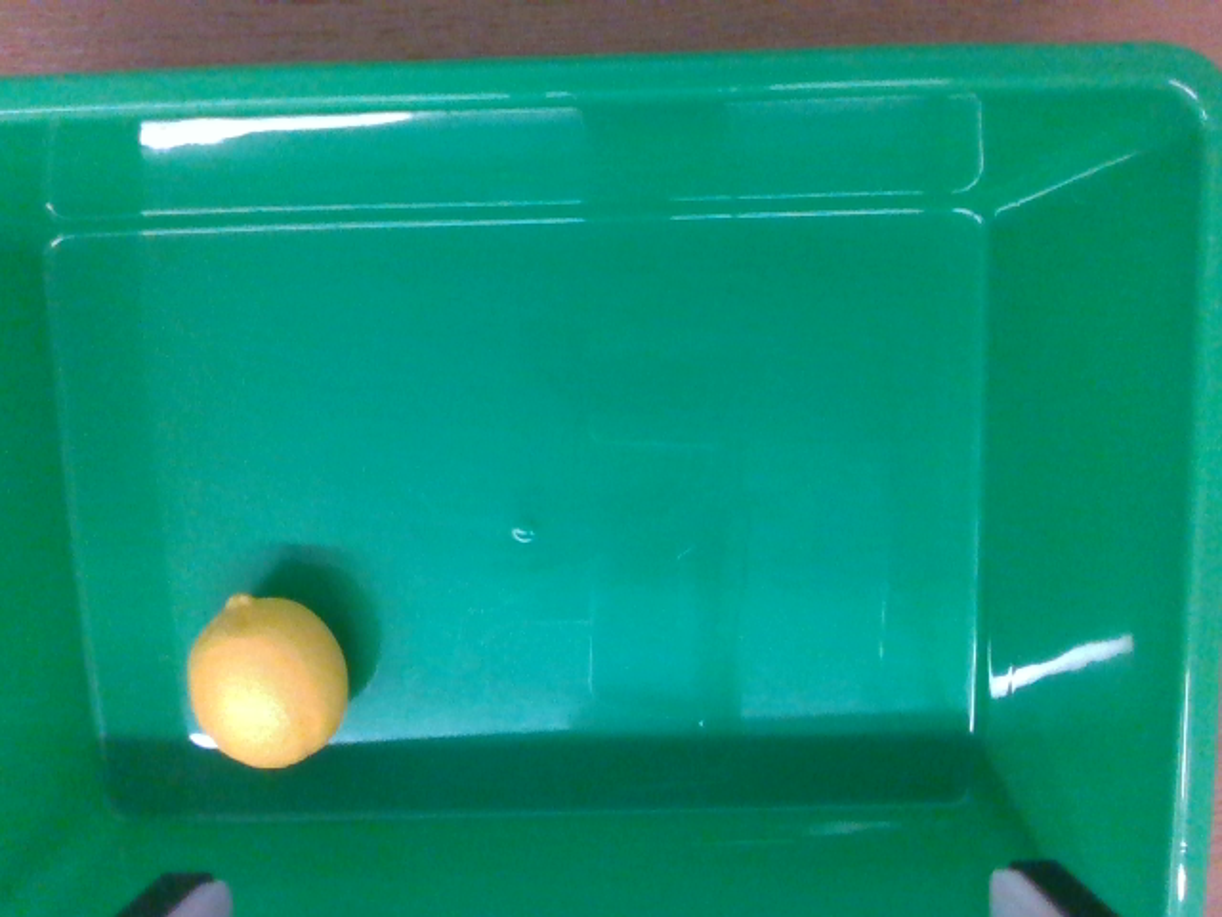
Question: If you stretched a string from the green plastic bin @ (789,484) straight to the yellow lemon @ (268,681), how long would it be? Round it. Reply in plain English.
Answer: Straight-line distance, the green plastic bin @ (789,484) to the yellow lemon @ (268,681): 8 inches.

